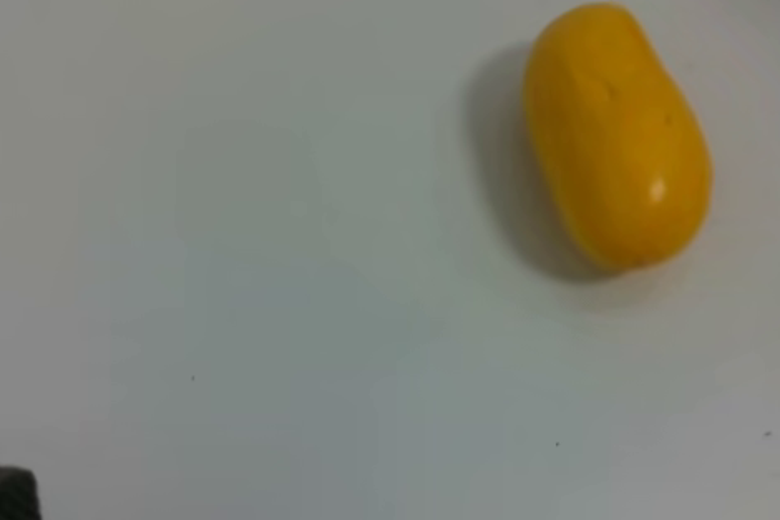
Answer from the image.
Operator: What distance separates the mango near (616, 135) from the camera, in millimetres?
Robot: I'd estimate 359 mm.
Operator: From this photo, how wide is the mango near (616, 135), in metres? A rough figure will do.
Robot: It measures about 0.06 m.
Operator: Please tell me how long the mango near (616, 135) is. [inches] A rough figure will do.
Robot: About 4 in.
